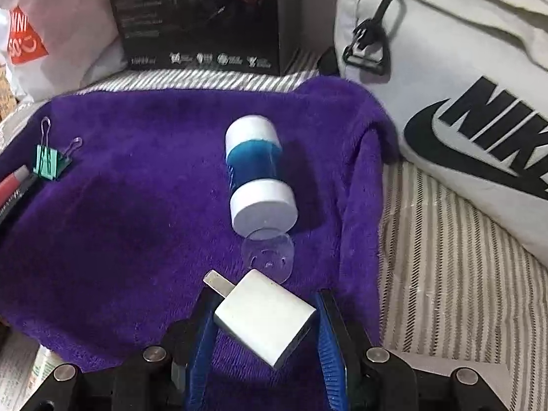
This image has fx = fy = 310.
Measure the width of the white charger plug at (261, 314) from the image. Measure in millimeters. 24 millimeters
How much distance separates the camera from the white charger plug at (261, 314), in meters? 0.102 meters
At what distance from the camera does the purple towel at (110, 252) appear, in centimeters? 17.9 centimeters
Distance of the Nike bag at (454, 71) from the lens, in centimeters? 13.9 centimeters
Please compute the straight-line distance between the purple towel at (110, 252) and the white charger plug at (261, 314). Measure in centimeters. 12.6 centimeters
